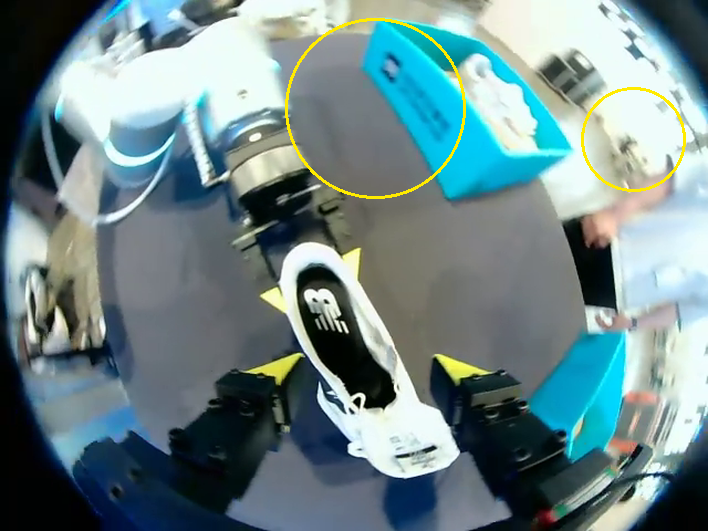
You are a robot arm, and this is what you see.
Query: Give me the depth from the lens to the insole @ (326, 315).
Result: About 24.1cm
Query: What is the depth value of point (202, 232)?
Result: About 26.0cm
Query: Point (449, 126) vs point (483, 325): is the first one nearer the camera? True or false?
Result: True
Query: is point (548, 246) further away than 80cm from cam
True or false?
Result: False
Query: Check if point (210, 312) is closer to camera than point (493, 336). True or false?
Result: True
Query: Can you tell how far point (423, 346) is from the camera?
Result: About 30.4cm
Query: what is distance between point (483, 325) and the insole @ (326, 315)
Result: About 24.5cm
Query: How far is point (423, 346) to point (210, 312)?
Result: About 29.1cm
